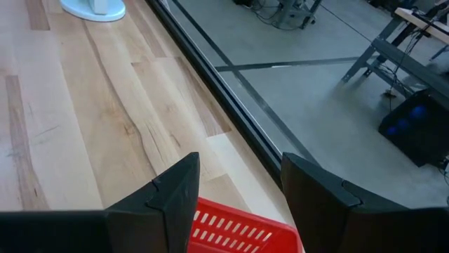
The distance from the gripper fingertips to the red slotted bin at (231, 228) is what?
Answer: It's 10.5 centimeters.
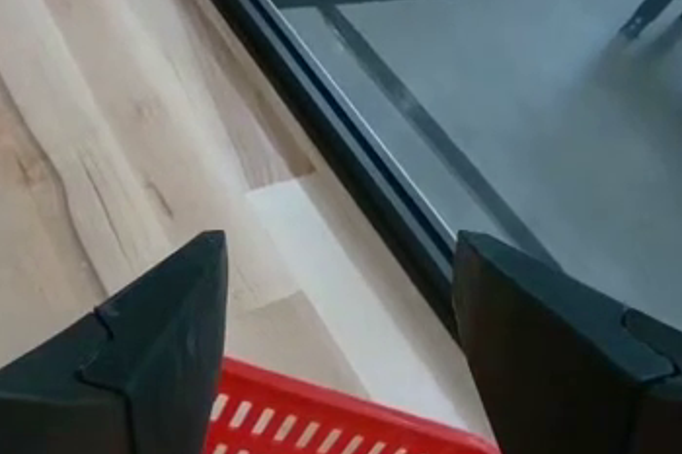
The distance from the gripper fingertips to the red basket at (336, 443) is what?
Answer: It's 10.4 centimeters.
